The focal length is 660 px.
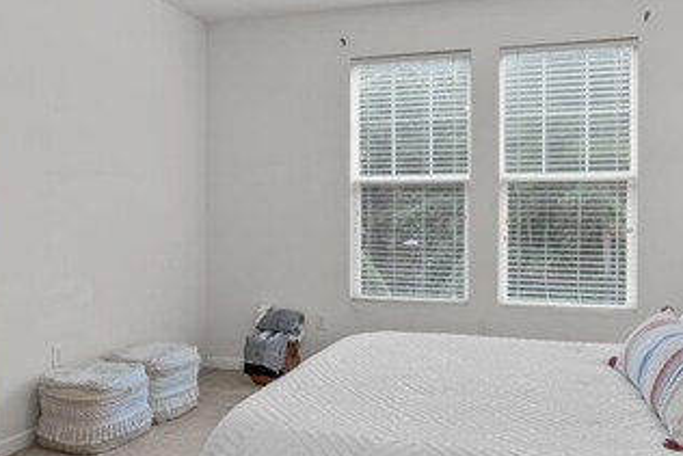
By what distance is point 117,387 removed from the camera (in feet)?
11.3

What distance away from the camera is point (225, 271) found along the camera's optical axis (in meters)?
5.11

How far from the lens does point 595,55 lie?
4.25 meters

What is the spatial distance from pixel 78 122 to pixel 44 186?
0.47 meters

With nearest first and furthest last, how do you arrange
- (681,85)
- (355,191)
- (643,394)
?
(643,394)
(681,85)
(355,191)

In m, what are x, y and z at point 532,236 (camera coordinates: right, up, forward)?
(1.29, -0.06, 4.45)

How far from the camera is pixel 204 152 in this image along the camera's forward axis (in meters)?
5.11

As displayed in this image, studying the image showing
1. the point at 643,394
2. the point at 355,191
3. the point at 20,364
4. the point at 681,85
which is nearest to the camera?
the point at 643,394

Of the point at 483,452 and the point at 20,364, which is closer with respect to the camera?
the point at 483,452

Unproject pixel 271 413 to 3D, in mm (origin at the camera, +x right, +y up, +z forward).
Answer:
(-192, -510, 1842)

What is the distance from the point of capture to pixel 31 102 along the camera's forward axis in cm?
350

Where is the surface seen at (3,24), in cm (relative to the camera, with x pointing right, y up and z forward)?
(-168, 101, 332)

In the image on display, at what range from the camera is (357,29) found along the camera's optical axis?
4725 mm

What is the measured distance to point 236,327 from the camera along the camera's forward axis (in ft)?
16.6

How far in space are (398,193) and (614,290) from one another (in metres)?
1.58

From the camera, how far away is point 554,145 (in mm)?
4373

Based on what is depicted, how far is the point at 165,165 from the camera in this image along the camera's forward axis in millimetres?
4651

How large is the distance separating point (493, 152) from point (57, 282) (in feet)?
9.26

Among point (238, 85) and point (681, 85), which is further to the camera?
point (238, 85)

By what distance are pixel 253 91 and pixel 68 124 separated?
1.59 m

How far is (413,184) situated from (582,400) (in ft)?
9.19

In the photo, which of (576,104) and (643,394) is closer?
(643,394)

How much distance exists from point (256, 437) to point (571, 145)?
3.30 metres
